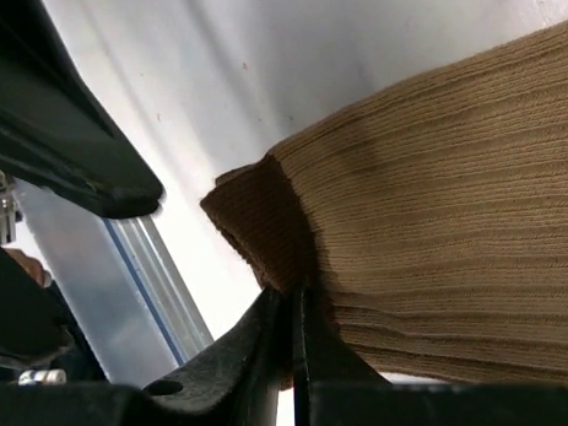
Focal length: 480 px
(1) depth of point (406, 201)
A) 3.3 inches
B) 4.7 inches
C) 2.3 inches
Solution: B
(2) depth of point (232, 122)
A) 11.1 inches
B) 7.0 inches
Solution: B
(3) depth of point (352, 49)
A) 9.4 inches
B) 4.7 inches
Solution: B
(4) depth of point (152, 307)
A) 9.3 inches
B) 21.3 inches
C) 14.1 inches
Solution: C
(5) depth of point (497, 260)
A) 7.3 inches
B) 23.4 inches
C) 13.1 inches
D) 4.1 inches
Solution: D
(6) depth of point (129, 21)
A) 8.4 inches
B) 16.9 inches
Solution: A
